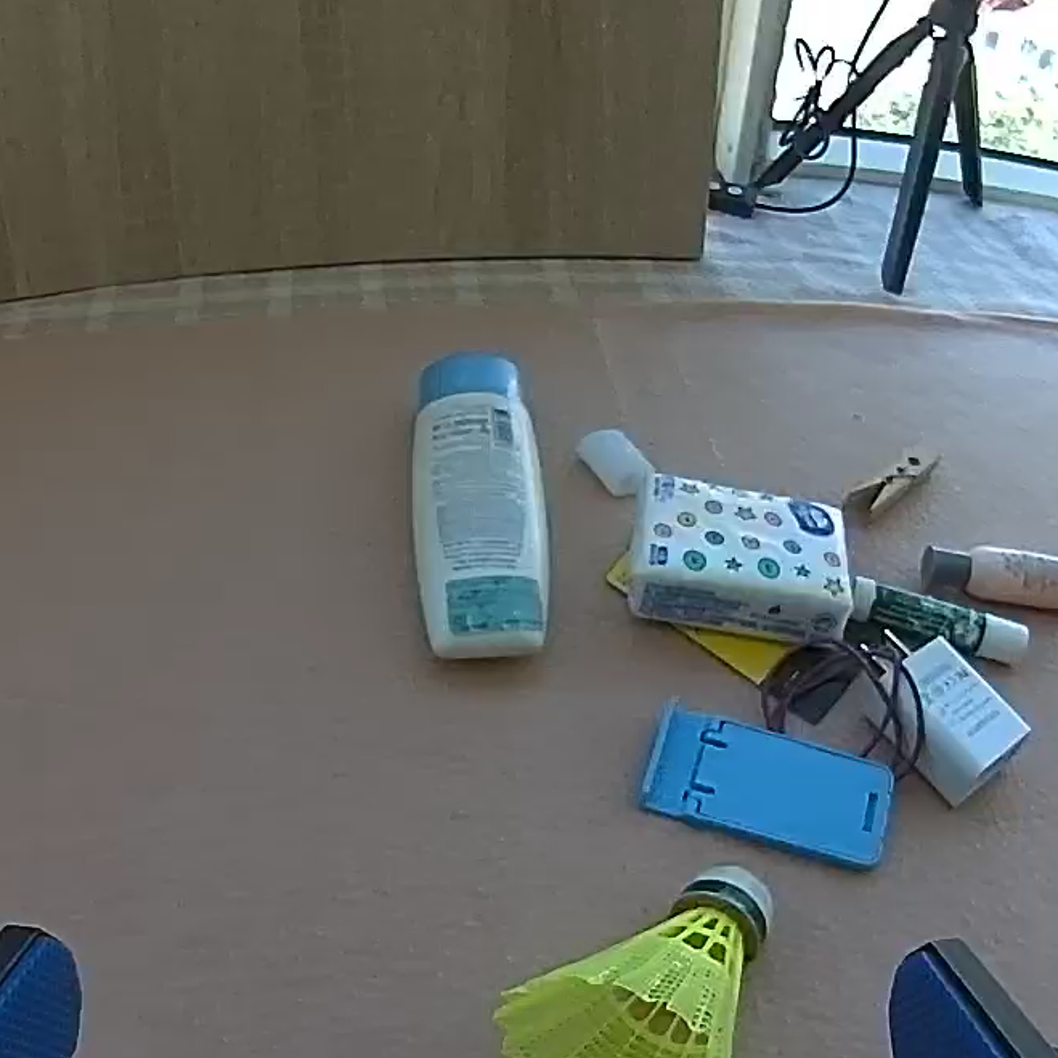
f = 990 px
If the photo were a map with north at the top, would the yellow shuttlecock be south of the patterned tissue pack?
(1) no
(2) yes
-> (2)
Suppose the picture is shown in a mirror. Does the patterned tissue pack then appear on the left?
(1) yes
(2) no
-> (1)
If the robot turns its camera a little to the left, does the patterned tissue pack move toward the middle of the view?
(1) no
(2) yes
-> (1)
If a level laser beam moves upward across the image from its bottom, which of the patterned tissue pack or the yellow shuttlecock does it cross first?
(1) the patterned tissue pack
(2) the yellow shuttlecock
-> (2)
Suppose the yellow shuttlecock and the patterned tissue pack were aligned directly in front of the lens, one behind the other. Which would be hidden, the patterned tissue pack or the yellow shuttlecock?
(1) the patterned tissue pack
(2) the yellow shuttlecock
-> (1)
